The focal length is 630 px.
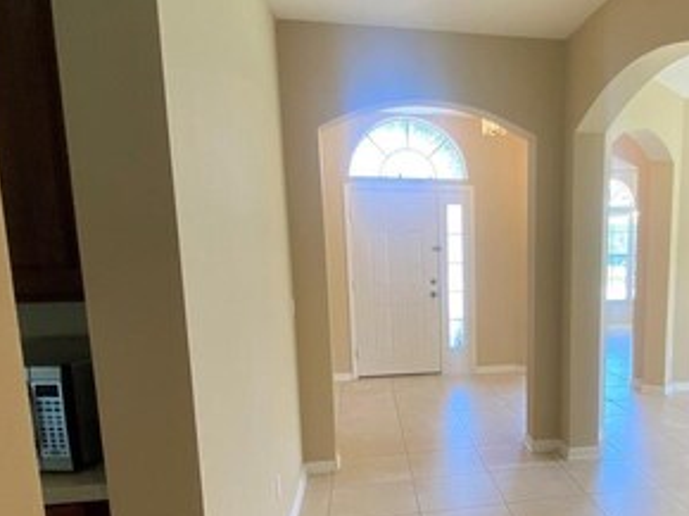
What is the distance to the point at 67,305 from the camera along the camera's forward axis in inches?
91.0

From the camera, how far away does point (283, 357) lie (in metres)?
3.53

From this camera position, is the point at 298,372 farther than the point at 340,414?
No

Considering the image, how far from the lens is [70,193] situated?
6.32 ft

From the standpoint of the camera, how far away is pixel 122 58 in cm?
162

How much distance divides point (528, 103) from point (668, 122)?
2268 mm

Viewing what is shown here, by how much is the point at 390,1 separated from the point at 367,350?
396cm

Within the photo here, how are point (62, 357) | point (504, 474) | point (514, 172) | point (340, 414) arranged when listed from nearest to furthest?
point (62, 357) → point (504, 474) → point (340, 414) → point (514, 172)

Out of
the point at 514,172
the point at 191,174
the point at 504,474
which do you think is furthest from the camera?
the point at 514,172

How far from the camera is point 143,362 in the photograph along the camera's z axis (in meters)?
1.65

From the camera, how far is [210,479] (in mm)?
1766

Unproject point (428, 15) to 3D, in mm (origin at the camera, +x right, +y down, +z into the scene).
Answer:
(512, -1324, 3672)

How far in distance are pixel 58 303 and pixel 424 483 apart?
2.44m

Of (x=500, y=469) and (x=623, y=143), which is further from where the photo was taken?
(x=623, y=143)

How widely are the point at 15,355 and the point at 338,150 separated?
5824mm

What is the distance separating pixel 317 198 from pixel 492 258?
3100mm

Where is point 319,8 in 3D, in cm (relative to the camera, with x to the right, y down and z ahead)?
(-7, -132, 373)

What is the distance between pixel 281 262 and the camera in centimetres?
361

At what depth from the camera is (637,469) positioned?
144 inches

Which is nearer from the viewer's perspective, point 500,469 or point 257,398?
point 257,398

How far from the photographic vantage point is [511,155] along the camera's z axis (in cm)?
651

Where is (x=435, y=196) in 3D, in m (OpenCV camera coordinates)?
(0.99, -0.62, 6.55)

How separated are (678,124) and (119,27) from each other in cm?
523
